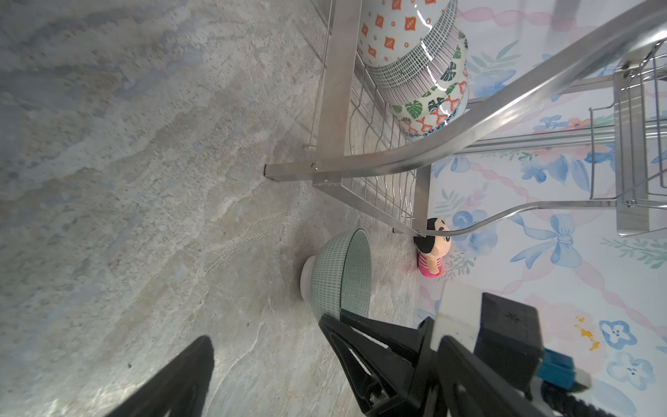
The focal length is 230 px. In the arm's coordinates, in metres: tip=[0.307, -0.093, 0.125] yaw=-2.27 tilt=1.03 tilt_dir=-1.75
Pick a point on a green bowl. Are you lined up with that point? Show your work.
Green bowl: at (341, 275)
Where the gripper would land if it went straight down: (185, 290)
Gap right in the picture ≈ 0.094 m
Gap up in the picture ≈ 0.000 m
Picture right, in the arm's axes = (cos(yaw), sin(yaw)) = (cos(-2.27), sin(-2.27)) = (-0.644, -0.765)
Picture up, in the arm's axes = (-sin(yaw), cos(yaw)) = (0.765, -0.644)
Move = gap right × picture right + gap up × picture up = 0.094 × (-0.644, -0.765) + 0.000 × (0.765, -0.644) = (-0.061, -0.072) m
New position = tip + move = (0.307, -0.093) + (-0.061, -0.072) = (0.246, -0.165) m
Length of the move = √((-0.061)² + (-0.072)²) = 0.094 m
Lined up (within 0.02 m)? 0.094 ≥ 0.02, so no
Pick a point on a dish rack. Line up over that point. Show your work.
Dish rack: at (369, 167)
Where the gripper would land if it went straight down: (185, 290)
Gap right in the picture ≈ 0.068 m
Gap up in the picture ≈ 0.078 m
Picture right, in the arm's axes = (cos(yaw), sin(yaw)) = (cos(-2.27), sin(-2.27)) = (-0.644, -0.765)
Picture up, in the arm's axes = (-sin(yaw), cos(yaw)) = (0.765, -0.644)
Move = gap right × picture right + gap up × picture up = 0.068 × (-0.644, -0.765) + 0.078 × (0.765, -0.644) = (0.016, -0.102) m
New position = tip + move = (0.307, -0.093) + (0.016, -0.102) = (0.323, -0.195) m
Length of the move = √(0.016² + (-0.102)²) = 0.103 m
Already lined up (within 0.02 m)? 0.103 ≥ 0.02, so no
